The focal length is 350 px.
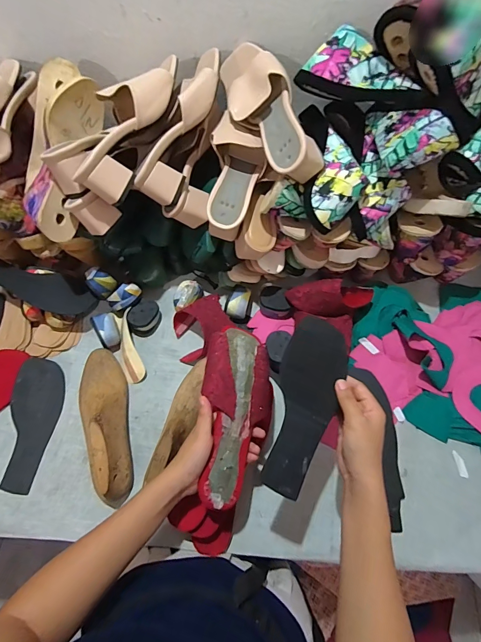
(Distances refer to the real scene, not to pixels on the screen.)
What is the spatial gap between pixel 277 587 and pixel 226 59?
2.580 feet

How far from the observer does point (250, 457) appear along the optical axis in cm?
46.4

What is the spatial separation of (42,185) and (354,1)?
506 mm

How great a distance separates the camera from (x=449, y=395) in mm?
586

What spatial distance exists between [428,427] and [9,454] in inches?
27.16

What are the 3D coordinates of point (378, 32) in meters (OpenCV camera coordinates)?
(0.178, -0.371, 0.452)

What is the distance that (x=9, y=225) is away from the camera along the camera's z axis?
1.872 ft

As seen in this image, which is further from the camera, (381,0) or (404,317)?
(404,317)

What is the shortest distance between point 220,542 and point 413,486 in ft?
1.00

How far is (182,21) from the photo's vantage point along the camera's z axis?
516 millimetres

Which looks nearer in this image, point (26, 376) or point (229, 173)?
point (229, 173)

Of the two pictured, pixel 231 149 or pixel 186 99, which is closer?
pixel 186 99

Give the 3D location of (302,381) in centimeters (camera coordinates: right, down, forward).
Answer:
(7.4, 7.2, 41.8)

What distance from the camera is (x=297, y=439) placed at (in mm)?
398

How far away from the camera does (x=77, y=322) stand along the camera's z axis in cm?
65.5

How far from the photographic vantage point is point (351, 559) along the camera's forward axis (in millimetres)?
360

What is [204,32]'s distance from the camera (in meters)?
0.53

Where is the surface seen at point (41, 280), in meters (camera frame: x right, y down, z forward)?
(-0.366, -0.075, 0.647)

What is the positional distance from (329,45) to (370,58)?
59mm

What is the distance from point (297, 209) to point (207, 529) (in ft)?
1.54

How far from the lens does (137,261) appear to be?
2.139ft
